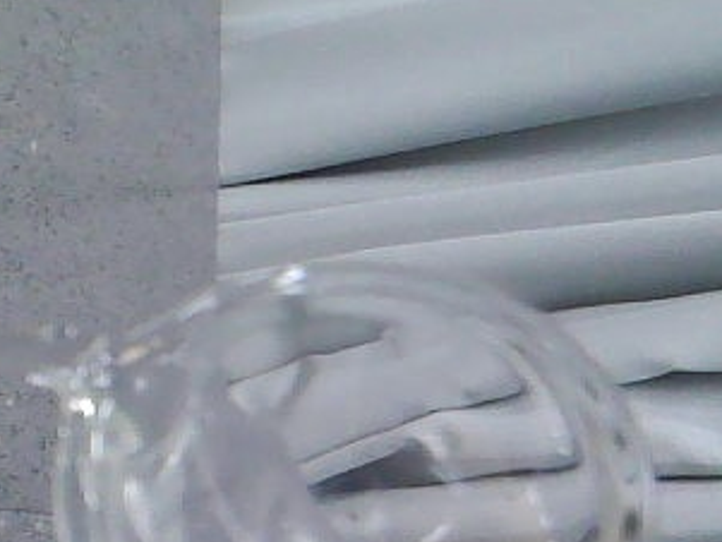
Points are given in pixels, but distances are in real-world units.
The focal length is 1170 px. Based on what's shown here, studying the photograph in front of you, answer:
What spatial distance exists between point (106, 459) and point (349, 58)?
1.990ft

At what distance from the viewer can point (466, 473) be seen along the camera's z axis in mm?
127

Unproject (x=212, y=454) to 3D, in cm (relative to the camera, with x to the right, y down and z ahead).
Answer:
(-1.5, 1.9, 12.0)

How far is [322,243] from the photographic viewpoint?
0.666 m

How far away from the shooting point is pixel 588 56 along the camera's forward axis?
648 mm

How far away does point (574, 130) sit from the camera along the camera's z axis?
67.1cm

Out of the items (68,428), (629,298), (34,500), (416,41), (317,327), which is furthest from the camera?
(416,41)

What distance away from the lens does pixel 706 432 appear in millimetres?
570

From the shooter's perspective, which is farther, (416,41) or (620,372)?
(416,41)

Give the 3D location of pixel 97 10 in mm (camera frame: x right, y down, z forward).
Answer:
(-126, -124, 569)

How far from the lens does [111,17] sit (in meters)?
0.583

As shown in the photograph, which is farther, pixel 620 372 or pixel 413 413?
pixel 620 372

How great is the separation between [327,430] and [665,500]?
0.473m

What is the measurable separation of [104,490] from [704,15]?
0.587m

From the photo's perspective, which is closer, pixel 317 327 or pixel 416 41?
pixel 317 327

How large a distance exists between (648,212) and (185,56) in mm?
270

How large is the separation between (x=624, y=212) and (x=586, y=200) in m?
0.021

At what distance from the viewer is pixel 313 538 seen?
13.3cm

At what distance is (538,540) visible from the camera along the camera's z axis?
0.123m

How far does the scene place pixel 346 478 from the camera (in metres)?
0.134

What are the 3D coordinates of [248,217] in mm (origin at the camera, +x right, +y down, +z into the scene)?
(-66, -32, 691)

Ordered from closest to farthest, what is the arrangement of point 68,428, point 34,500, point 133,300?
point 68,428
point 34,500
point 133,300

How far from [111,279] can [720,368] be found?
29.9 centimetres
